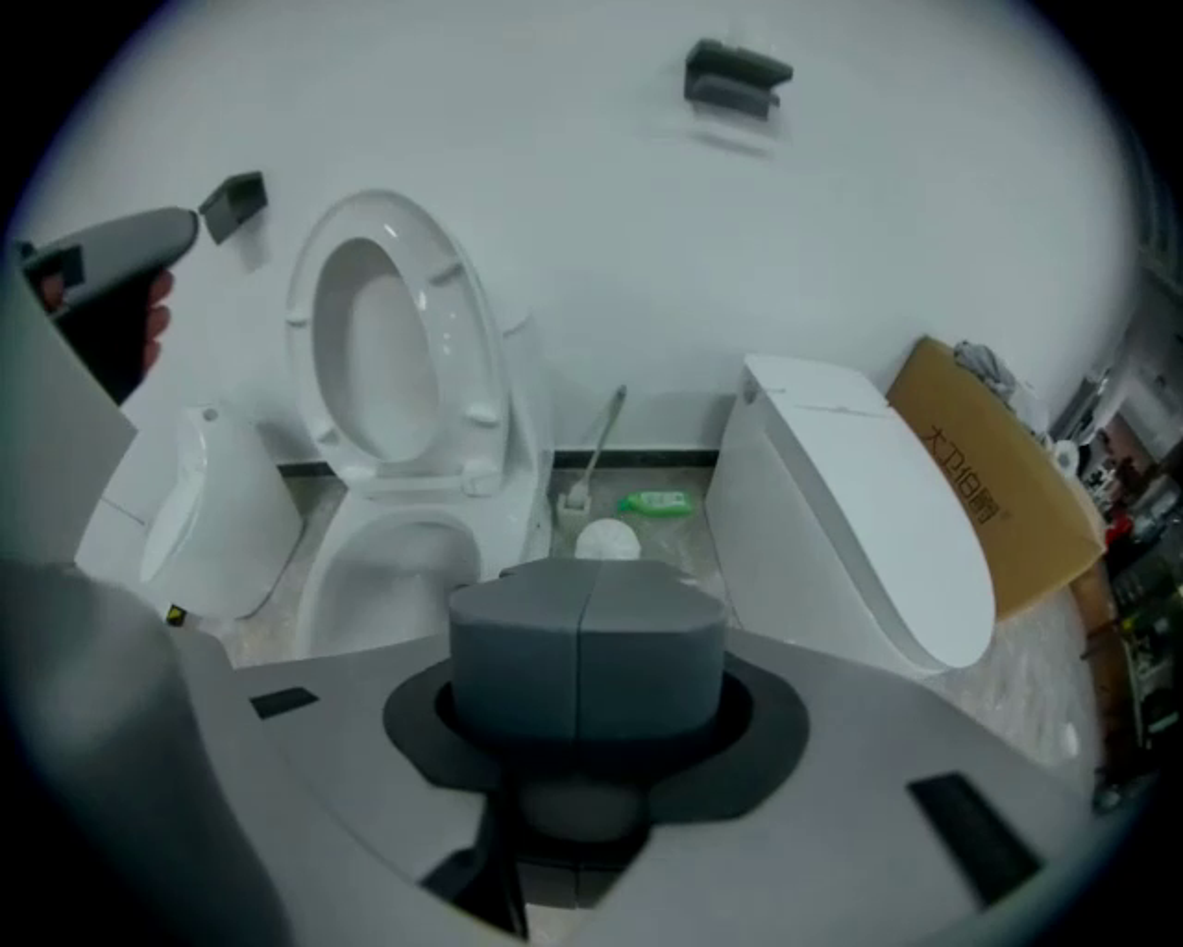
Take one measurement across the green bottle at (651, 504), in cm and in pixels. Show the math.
Actual span ~ 23.0 cm
Endpoints: (620, 504), (690, 504)
Apparent span = 690 - 620 = 70 px
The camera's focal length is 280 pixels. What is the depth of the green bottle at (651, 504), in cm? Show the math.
Depth = focal length * actual span / apparent span = 280 * 23.0 / 70 = 92.0 cm
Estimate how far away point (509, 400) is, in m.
0.383
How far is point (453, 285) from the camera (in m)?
0.260
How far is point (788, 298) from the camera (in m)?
0.540
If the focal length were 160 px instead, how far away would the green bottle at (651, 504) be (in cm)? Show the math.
Depth = focal length * actual span / apparent span = 160 * 23.0 / 70 = 52.6 cm
